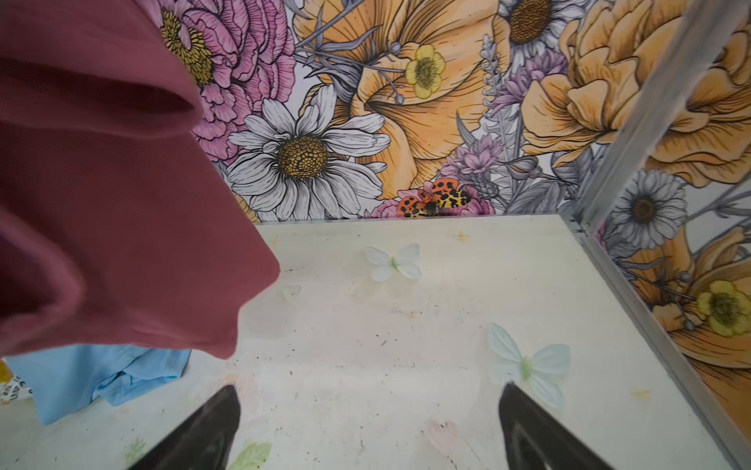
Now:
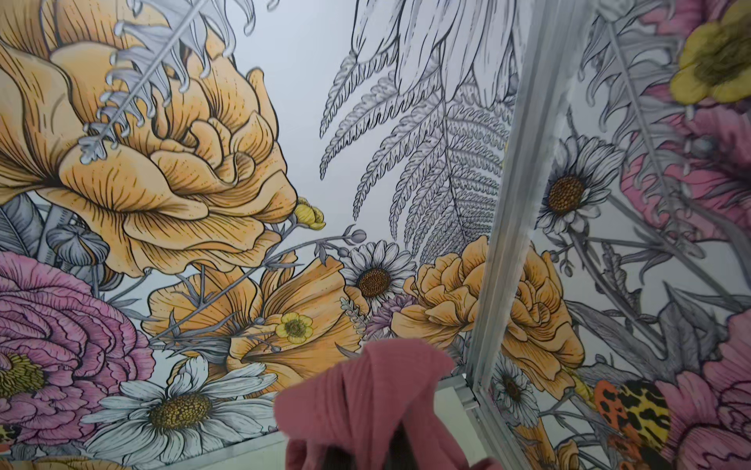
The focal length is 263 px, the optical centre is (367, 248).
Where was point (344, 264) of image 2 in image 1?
out of view
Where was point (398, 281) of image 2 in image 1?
[558, 24]
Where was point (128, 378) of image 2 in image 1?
[270, 96]
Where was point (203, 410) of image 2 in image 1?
[319, 163]
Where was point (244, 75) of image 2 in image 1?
out of view
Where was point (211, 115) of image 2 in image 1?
out of view
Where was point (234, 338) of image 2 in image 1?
[366, 69]
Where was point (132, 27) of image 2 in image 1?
out of view
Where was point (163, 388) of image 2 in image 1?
[294, 120]
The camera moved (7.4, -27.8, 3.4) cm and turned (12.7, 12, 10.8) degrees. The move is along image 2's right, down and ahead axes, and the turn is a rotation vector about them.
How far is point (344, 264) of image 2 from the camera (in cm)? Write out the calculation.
Match in image 1: out of view, so can't triangulate
Estimated depth ≈ 38.2 cm
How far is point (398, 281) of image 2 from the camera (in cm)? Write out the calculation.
Match in image 1: (558, 24)
Lens distortion: small, but non-square pixels can throw off triangulation
Estimated depth ≈ 42.1 cm
